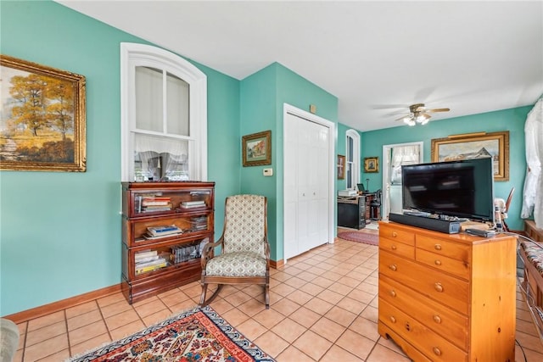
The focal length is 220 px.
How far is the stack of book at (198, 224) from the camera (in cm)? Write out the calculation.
Opposite edges: (190, 222), (207, 222)
Physical span parallel to the image plane ≈ 22.0 cm
Span in the image = 207 − 190 = 17 px
Depth = focal length × physical span ÷ span in the image = 220 × 22.0 ÷ 17 = 284.7 cm
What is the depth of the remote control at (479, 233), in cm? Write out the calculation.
Opposite edges: (464, 231), (495, 234)
Physical span parallel to the image plane ≈ 18.1 cm
Span in the image = √((495 − 464)² + (234 − 231)²) = 31 px
Depth = focal length × physical span ÷ span in the image = 220 × 18.1 ÷ 31 = 128.5 cm
